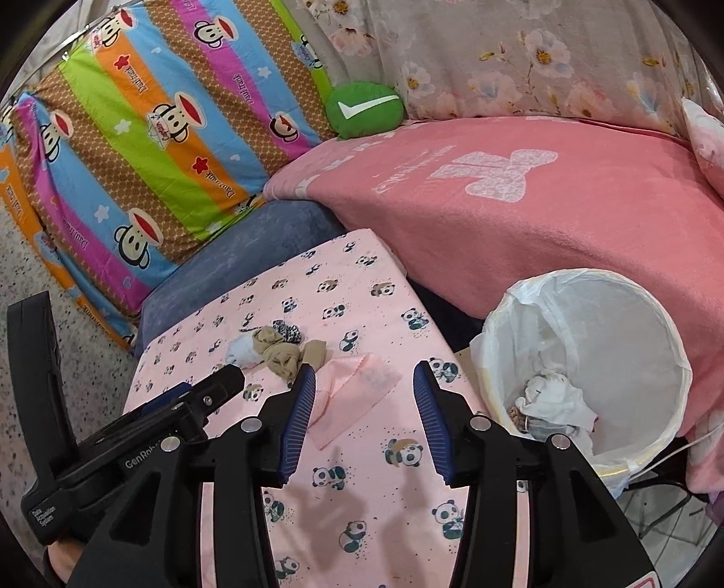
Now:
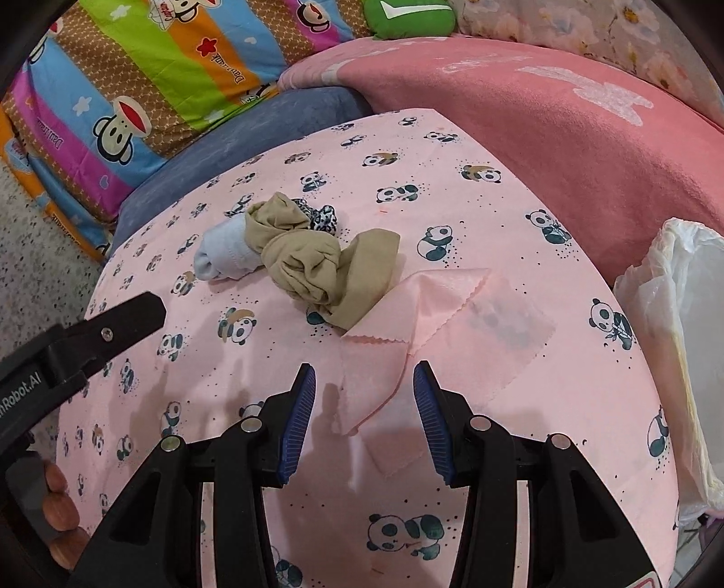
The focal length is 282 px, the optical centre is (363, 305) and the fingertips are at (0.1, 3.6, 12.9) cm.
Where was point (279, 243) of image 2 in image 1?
[270, 350]
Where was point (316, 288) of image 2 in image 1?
[287, 371]
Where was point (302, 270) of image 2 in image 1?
[279, 363]
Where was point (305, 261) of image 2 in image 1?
[280, 359]
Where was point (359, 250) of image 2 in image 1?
[306, 351]
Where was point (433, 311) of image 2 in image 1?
[342, 376]
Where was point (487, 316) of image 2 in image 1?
[366, 376]
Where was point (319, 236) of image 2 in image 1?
[288, 346]
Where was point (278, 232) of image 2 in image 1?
[269, 345]
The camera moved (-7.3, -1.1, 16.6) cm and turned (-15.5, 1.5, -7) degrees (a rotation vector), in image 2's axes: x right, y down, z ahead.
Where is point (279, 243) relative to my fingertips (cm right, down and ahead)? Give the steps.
Match in image 1: (270, 350)
Lens distortion: too large to triangulate
Depth by eye ≈ 14.9 cm
Right of the camera ≈ -4.7 cm
Down from the camera ≈ -3.4 cm
Offset = (right, down, depth) − fingertips = (-4.7, -3.4, 14.9) − (0.1, 3.6, 12.9) = (-4.8, -7.0, 2.0) cm
Between the fingers? no
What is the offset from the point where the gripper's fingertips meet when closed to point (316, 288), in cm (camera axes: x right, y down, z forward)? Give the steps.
Match in image 1: (287, 371)
Lens distortion: too large to triangulate
Depth by eye ≈ 13.4 cm
Right of the camera = (x − centre x) × depth ÷ focal length = (316 − 363) × 13.4 ÷ 282 = -2.2 cm
Down from the camera = (y − centre y) × depth ÷ focal length = (288 − 305) × 13.4 ÷ 282 = -0.8 cm
Offset = (right, down, depth) − fingertips = (-2.2, -0.8, 13.4) − (0.1, 3.6, 12.9) = (-2.3, -4.4, 0.5) cm
Between the fingers? no
